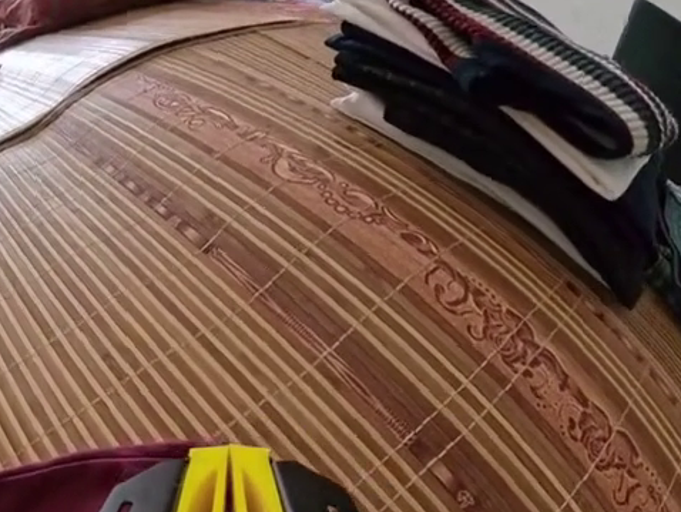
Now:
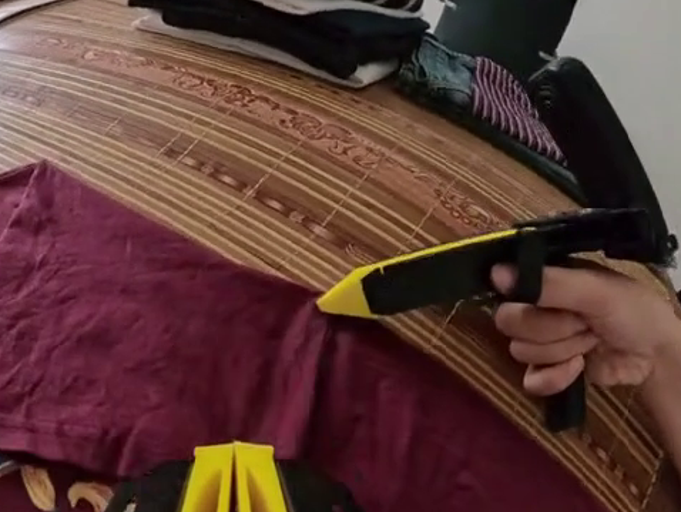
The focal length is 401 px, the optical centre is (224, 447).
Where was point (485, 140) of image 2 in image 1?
out of view
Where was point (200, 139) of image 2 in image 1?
[461, 433]
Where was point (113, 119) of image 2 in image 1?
[330, 337]
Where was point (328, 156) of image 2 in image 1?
[606, 503]
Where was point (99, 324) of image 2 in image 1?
out of view
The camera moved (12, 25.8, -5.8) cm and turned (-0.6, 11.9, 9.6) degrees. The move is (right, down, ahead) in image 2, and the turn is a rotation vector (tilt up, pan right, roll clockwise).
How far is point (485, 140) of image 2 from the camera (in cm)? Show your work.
Same point in image 1: out of view, so can't triangulate
Depth by eye: about 36.9 cm
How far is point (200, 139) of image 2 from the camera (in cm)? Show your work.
Same point in image 1: (461, 433)
Lens distortion: too large to triangulate
Depth by eye: about 31.4 cm
